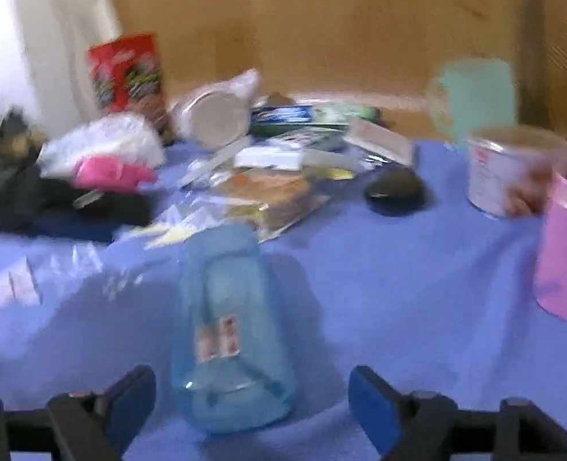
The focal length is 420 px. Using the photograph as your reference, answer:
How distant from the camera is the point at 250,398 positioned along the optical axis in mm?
173

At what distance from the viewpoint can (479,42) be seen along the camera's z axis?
49.7cm

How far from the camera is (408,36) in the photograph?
0.549m

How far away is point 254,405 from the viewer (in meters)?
0.173

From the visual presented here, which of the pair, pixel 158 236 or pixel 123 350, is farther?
pixel 158 236

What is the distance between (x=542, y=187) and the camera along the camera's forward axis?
296 mm

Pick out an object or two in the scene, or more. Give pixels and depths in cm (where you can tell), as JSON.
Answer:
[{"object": "blue container", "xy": [230, 329]}, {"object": "plush toy", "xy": [113, 172]}, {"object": "white plastic bag", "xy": [102, 143], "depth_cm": 50.5}]

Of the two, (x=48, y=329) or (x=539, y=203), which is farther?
(x=539, y=203)

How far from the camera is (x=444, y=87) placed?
0.527 m

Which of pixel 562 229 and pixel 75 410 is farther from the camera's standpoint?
pixel 562 229

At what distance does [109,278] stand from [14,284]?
10.1 cm

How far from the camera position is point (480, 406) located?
170 mm

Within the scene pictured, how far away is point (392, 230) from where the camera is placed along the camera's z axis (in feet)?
1.090

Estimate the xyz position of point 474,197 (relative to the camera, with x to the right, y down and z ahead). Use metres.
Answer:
(0.169, -0.032, 0.352)

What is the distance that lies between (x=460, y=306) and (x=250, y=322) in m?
0.126

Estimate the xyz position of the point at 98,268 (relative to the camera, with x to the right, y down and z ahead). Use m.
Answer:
(-0.153, 0.029, 0.330)

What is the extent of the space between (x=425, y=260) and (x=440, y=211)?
8.4 centimetres

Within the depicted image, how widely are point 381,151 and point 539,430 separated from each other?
1.288 ft
